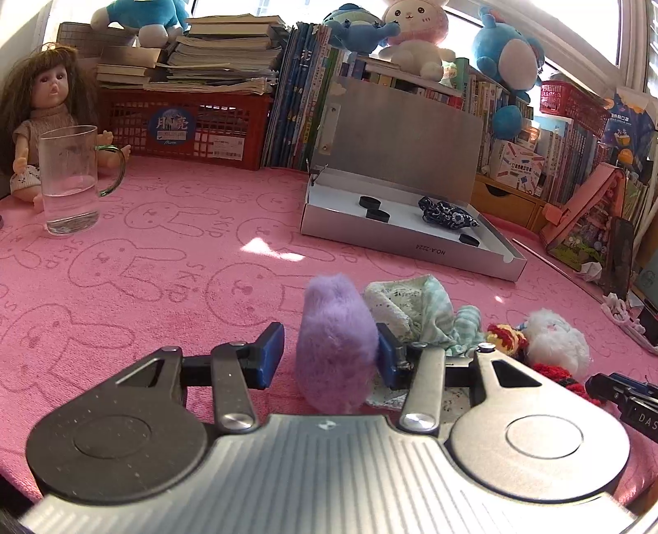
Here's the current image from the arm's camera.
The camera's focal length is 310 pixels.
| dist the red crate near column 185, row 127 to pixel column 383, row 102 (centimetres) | 38.1 |
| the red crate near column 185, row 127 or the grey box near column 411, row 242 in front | grey box |
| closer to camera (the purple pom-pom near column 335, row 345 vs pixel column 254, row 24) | purple pom-pom near column 335, row 345 |
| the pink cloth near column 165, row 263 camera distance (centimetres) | 23.7 |
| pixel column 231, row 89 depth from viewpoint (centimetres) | 40.4 |
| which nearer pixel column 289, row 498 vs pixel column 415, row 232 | pixel column 289, row 498 |
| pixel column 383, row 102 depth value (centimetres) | 52.6 |
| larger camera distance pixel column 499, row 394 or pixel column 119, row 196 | pixel column 119, row 196 |
